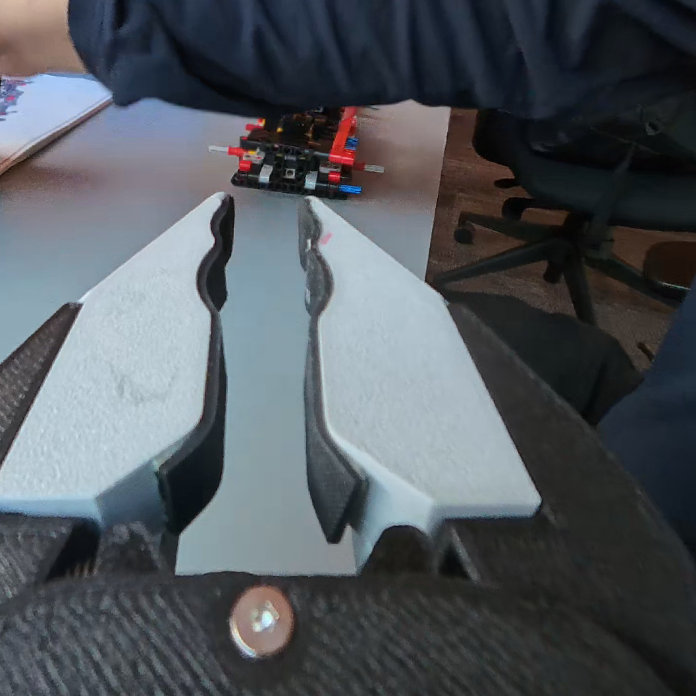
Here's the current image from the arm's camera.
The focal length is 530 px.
1. what is distance of the point at <559, 177> to the camera
Answer in a sentence.
I'd say 1087 mm.
2. If you measured straight from the point at <559, 177> to the point at <601, 53> with a ruler, what would you get? Tell me briefly.
~892 mm
3. How far is the point at <660, 75> from me, looking through this camera? Tell me briefly.
Close to 285 mm.
